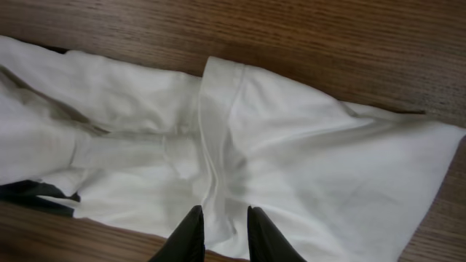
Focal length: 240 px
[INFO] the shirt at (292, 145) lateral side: Right
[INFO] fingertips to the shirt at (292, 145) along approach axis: 3 inches
